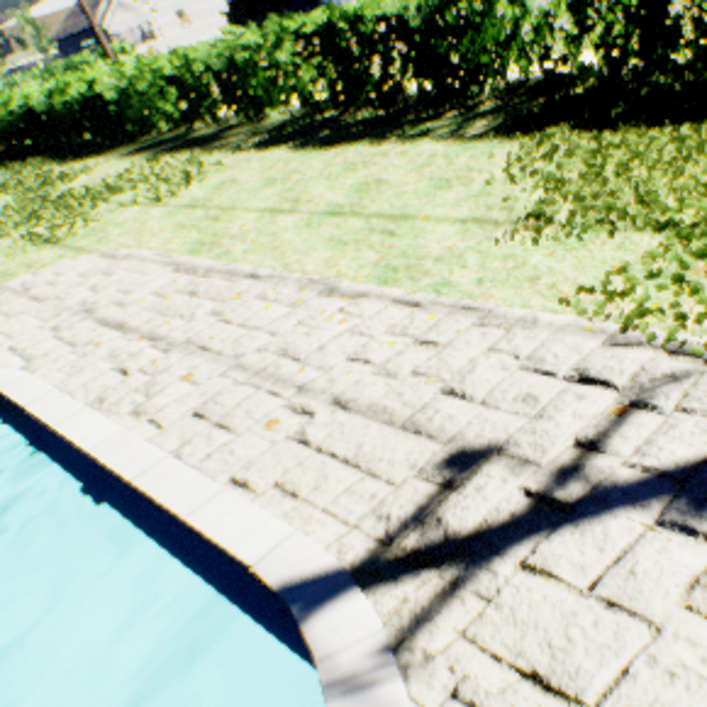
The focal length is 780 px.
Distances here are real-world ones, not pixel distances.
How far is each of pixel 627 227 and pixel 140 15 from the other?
72978mm

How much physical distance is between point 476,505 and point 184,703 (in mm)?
5326

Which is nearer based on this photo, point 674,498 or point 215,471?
point 674,498

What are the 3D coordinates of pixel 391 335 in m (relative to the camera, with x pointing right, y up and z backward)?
(0.33, 0.14, -6.12)

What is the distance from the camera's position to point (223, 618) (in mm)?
6748

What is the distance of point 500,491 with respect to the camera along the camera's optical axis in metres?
3.96

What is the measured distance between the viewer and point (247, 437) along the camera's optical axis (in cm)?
558

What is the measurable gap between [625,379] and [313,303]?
358cm

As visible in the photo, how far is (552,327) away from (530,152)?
4254 mm

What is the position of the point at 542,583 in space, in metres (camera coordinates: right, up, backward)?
(0.84, -1.02, -3.31)

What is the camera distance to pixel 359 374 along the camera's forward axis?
575 centimetres

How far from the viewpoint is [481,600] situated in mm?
3380

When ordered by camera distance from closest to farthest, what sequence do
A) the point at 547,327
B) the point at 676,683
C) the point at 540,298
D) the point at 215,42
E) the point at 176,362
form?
the point at 676,683, the point at 547,327, the point at 540,298, the point at 176,362, the point at 215,42

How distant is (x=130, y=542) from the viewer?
8535mm

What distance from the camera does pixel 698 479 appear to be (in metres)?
3.43

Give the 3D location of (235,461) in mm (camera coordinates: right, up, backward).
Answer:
(-723, -720, -5354)

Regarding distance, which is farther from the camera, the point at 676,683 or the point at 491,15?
the point at 491,15

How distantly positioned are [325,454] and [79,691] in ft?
17.9

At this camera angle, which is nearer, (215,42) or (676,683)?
(676,683)

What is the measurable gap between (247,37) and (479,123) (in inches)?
310

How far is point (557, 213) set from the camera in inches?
275

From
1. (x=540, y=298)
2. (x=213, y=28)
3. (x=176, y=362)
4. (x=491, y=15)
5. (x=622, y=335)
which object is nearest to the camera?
(x=622, y=335)

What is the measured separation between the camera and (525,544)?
140 inches
